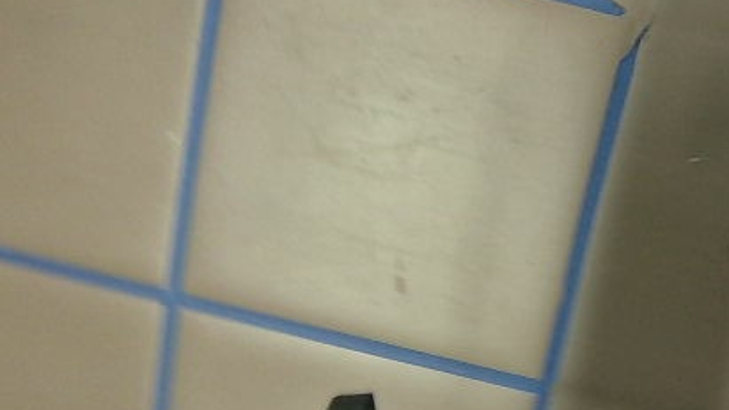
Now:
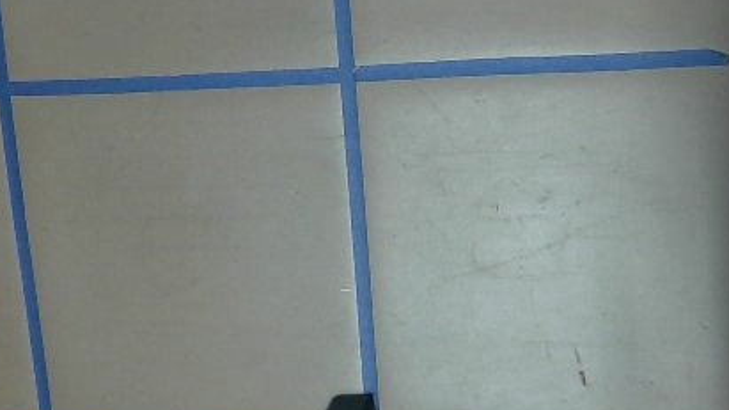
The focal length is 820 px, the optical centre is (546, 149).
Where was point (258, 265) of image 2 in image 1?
[81, 85]
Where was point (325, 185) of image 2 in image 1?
[176, 21]
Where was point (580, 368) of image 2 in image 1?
[399, 274]
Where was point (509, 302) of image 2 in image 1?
[342, 192]
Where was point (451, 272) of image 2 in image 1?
[289, 146]
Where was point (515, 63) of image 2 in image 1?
out of view
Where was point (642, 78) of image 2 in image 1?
[534, 6]
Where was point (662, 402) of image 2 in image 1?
[467, 323]
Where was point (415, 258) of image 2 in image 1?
[256, 122]
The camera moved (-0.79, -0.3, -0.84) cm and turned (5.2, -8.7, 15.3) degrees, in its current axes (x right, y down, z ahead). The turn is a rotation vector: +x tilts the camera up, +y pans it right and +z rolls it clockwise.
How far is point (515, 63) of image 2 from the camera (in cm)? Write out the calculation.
Match in image 1: out of view, so can't triangulate
Depth ≈ 48.4 cm
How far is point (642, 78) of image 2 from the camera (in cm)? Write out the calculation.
Match in image 1: (534, 6)
Lens distortion: small
Without the rotation = (534, 6) rotated by (-5.2, 8.7, -15.3) degrees = (630, 72)
Shift in x = 630 − 642 = -12 px
Pixels from centre = 630 − 546 = 84 px
Depth = (focal length × move right − pixels from centre × move ahead) ÷ shift = (820 × (-0.79) − 84 × (-0.84)) ÷ (-12) = (-647.8 − (-70.56)) ÷ (-12) = -577.24 ÷ (-12) = 48.1 cm
